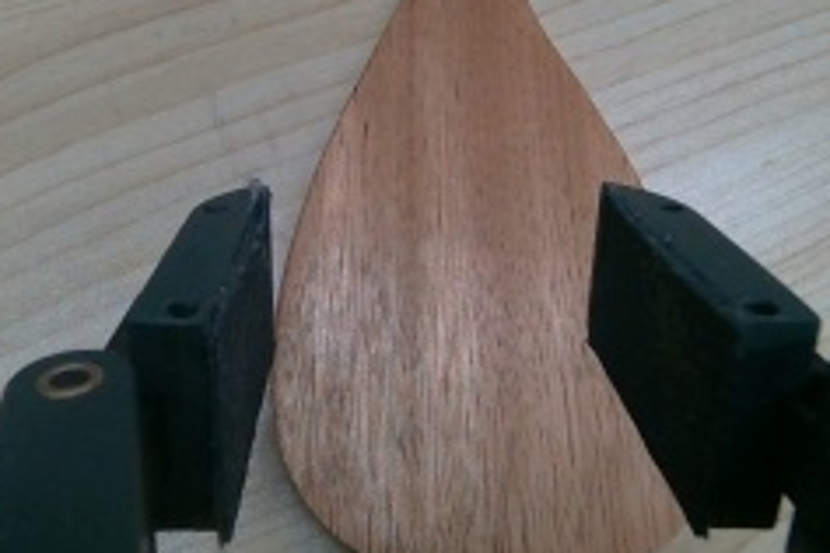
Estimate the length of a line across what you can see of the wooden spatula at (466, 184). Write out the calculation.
True size ≈ 6.3 cm
Edges: (307, 204), (630, 164)
Apparent size = √((630 - 307)² + (204 - 164)²) = 325 px
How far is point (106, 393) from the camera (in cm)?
6.4
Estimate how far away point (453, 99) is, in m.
0.153
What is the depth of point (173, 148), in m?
0.154
